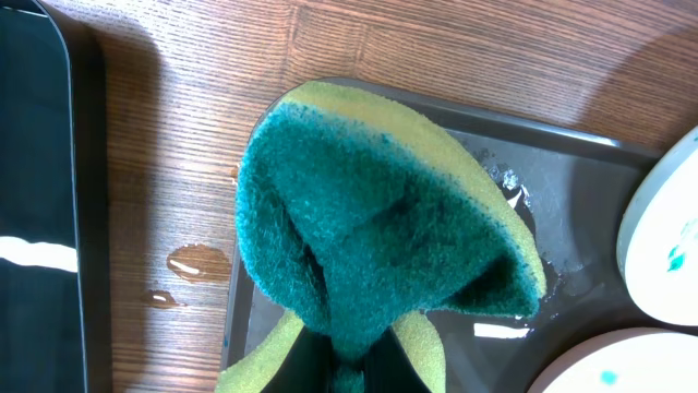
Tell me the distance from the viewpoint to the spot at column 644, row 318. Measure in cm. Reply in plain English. Relative to the camera, the spot at column 644, row 318 sits at a depth of 27.3 cm.
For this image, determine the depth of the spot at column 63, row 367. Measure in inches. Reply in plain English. The depth of the spot at column 63, row 367 is 8.8 in.
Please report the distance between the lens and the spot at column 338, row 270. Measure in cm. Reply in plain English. The z-distance from the camera to the spot at column 338, row 270 is 7.2 cm.
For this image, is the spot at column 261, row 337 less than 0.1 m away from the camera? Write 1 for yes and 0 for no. 0
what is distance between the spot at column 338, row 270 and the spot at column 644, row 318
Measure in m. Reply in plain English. The Euclidean distance from the spot at column 338, row 270 to the spot at column 644, row 318 measures 0.316 m.
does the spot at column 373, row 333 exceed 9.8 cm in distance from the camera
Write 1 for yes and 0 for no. 0
